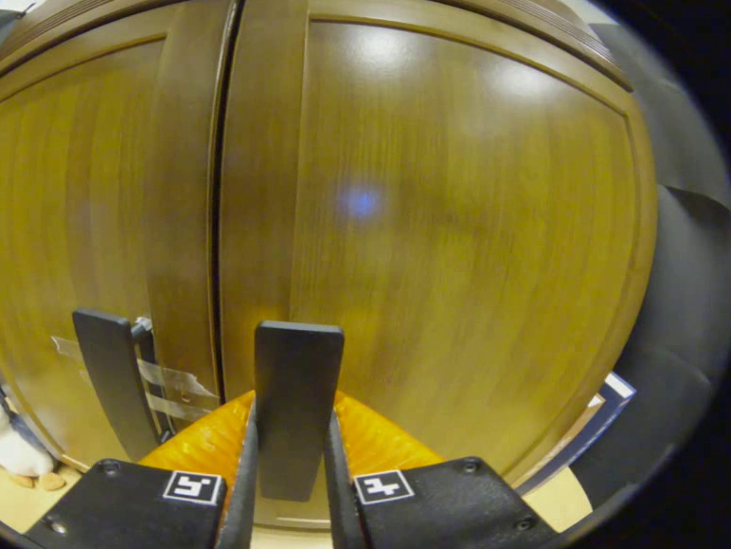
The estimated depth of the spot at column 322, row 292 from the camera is 126 mm.
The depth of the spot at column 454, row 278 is 131 mm.
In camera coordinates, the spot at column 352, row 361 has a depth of 139 mm.
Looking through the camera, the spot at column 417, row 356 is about 142 mm away.
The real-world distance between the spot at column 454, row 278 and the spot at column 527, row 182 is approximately 63 mm.
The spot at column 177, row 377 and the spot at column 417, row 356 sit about 125 mm from each other.
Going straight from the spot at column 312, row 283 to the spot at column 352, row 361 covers 48 mm.
